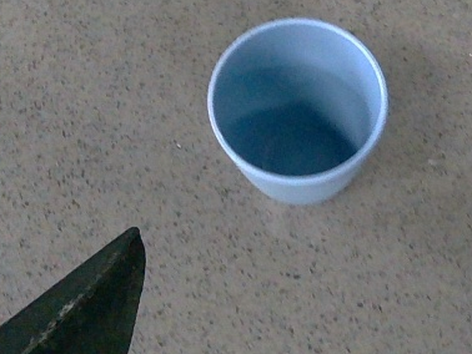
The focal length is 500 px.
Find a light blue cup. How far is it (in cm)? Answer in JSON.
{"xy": [296, 97], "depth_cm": 28.4}
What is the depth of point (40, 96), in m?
0.328
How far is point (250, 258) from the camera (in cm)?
29.1
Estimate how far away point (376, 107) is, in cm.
22.6
